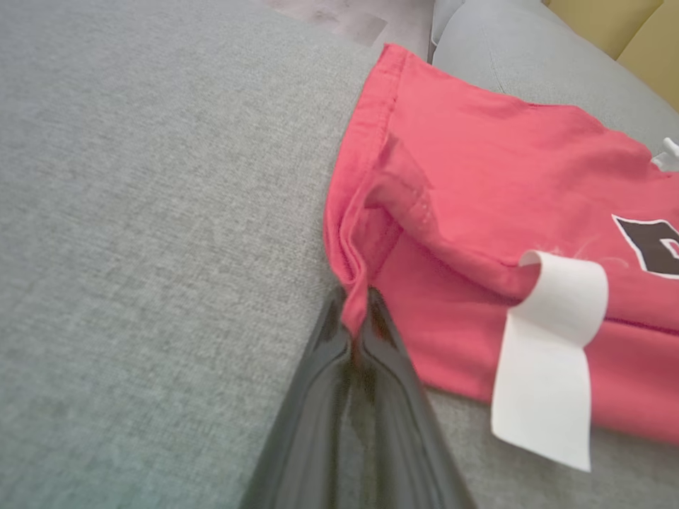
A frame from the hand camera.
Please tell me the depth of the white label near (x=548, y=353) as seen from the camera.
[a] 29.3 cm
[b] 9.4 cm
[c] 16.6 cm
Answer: [b] 9.4 cm
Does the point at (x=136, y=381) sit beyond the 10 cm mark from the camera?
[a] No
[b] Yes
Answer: [a] No
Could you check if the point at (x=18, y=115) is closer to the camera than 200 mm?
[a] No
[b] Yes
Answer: [b] Yes
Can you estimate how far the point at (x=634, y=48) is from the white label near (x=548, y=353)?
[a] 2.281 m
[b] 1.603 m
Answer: [b] 1.603 m
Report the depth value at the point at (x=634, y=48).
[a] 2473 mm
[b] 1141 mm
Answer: [b] 1141 mm
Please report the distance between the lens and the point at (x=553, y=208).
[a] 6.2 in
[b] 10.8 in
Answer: [a] 6.2 in
